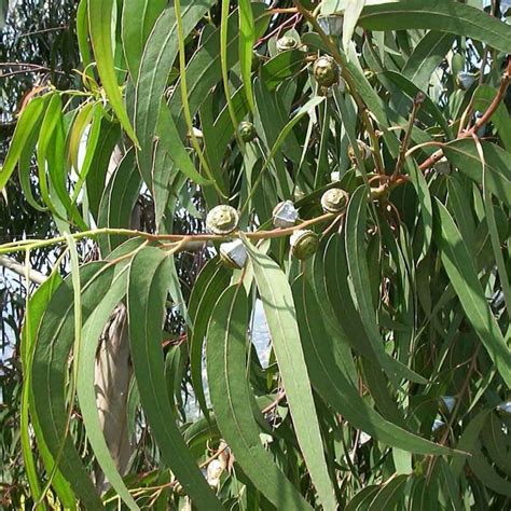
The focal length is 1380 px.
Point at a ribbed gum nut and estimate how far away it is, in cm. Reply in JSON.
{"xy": [222, 220], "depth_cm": 89.0}
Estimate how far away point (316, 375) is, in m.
0.956
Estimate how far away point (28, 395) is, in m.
0.881
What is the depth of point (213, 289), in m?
1.035
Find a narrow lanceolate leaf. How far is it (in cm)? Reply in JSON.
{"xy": [153, 370], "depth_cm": 89.9}
